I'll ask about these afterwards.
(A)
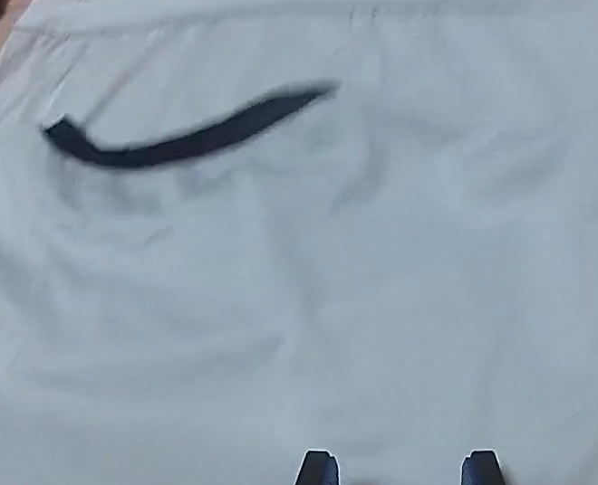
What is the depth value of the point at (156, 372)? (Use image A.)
About 0.183 m.

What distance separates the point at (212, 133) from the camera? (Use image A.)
About 0.232 m.

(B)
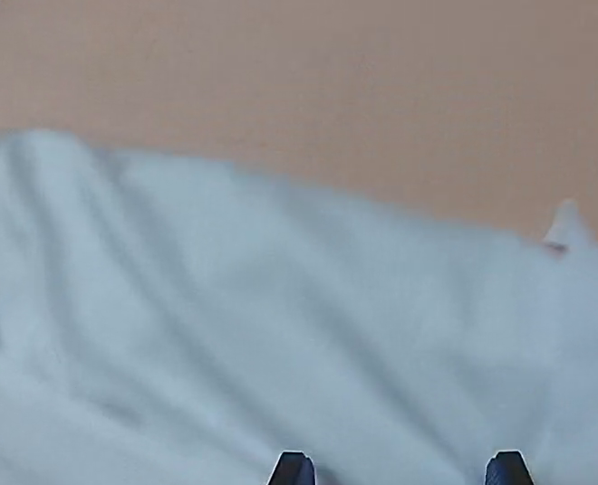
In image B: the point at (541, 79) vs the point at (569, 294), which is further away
The point at (541, 79), by depth.

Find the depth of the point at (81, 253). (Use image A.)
It's 0.220 m away.

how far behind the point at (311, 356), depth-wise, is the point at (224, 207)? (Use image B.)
It's 0.028 m farther away.

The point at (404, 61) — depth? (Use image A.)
It's roughly 0.225 m from the lens.

